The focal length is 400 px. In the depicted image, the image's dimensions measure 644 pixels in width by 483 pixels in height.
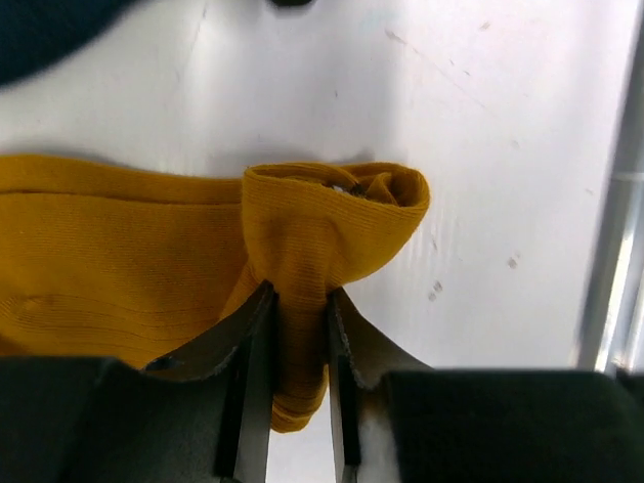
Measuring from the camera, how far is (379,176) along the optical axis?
140 mm

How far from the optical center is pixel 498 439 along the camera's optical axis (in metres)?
0.031

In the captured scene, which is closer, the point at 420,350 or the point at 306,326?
the point at 306,326

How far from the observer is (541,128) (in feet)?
0.589

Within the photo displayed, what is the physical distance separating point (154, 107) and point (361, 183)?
0.266 ft

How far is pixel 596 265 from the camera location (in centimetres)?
19.9

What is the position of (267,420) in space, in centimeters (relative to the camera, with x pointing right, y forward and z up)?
(-1.7, 12.4, -5.6)

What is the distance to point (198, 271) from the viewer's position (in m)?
0.152

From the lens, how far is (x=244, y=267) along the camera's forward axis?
0.150 meters

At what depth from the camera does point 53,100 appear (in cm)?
13.9

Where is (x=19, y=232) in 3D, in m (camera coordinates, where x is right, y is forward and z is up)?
(-0.103, 0.135, 0.003)

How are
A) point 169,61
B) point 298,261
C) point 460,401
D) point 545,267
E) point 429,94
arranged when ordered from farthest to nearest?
point 545,267
point 429,94
point 169,61
point 298,261
point 460,401

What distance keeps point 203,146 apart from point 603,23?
0.183 meters

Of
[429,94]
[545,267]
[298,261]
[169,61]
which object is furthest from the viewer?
[545,267]

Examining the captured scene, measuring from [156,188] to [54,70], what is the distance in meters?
0.052

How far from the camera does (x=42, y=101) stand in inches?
5.44

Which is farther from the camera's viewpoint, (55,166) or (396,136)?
(396,136)

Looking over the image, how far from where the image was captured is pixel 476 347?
192 mm

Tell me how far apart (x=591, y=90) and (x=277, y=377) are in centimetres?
18.5

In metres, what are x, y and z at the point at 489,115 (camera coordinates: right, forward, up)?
(0.073, 0.174, 0.055)

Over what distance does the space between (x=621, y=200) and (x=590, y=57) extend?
0.070 metres

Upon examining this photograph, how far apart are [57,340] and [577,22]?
0.252 metres

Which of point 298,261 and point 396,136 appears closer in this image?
point 298,261
